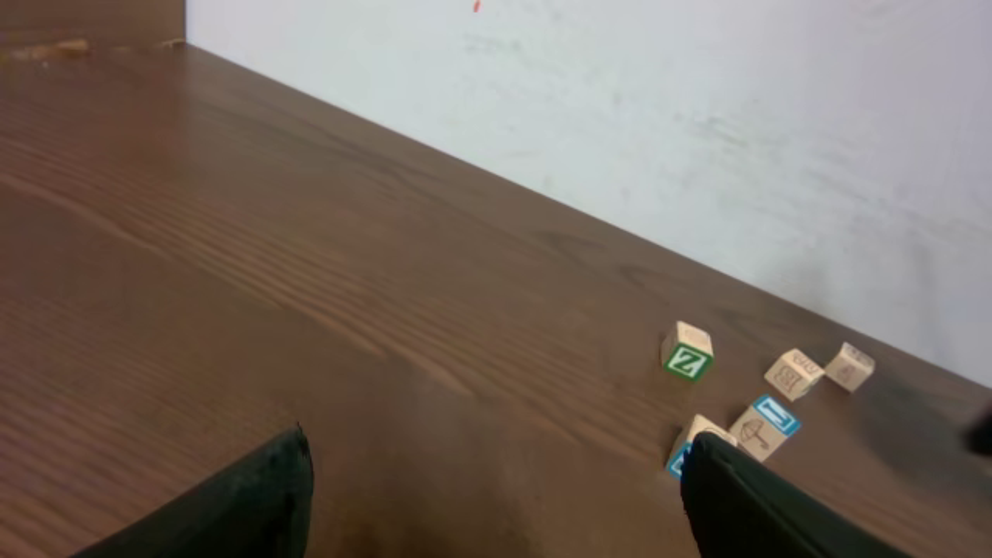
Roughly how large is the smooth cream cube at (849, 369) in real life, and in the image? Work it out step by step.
Real size: about 3.6 cm
Edges: (839, 384), (861, 352)
Apparent size = sqrt((861 - 839)^2 + (384 - 352)^2) = 39 px
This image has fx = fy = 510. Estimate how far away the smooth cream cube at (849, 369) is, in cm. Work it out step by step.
Distance from the camera = focal length * real size / apparent size = 510 * 3.6 / 39 = 47.1 cm
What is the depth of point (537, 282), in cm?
45.0
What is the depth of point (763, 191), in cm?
54.4
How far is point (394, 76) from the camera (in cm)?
58.9
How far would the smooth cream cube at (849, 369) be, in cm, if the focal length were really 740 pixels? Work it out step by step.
Distance from the camera = focal length * real size / apparent size = 740 * 3.6 / 39 = 68.3 cm
